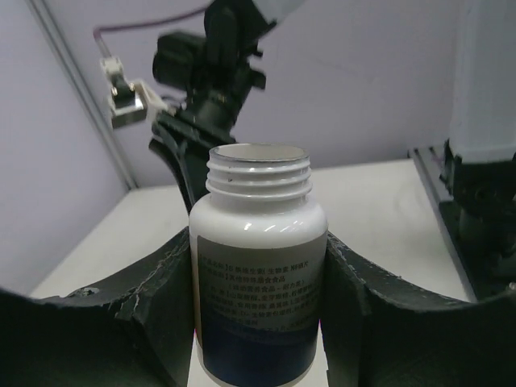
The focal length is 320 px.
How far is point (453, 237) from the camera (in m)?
0.44
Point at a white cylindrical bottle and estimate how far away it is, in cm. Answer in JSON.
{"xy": [259, 229], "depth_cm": 9.3}
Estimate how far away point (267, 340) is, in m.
0.10
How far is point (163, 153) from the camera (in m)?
0.37
